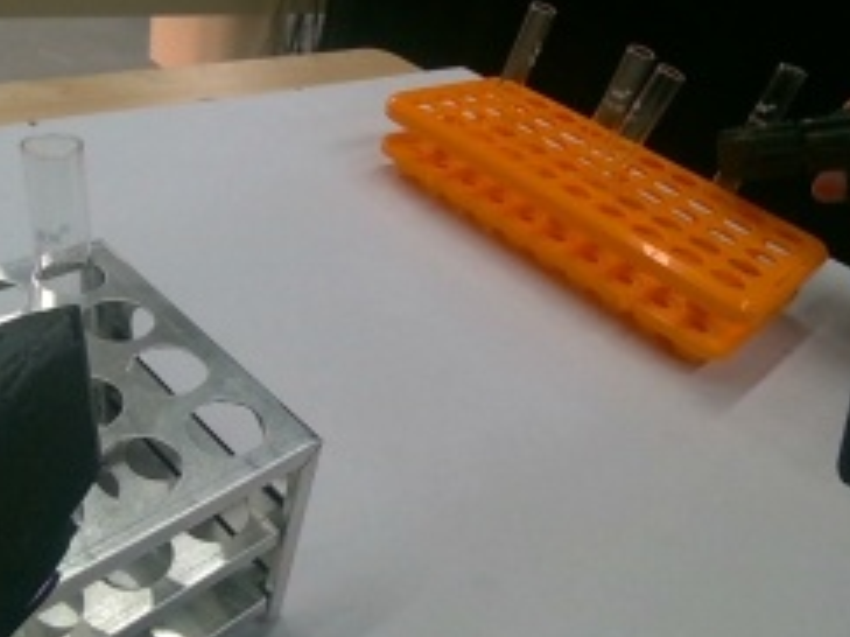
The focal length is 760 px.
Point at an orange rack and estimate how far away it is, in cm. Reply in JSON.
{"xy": [690, 260], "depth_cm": 37.4}
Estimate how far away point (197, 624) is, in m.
0.198
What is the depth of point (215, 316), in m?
0.329
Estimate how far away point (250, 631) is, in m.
0.218
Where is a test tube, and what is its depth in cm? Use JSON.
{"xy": [638, 61], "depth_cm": 39.5}
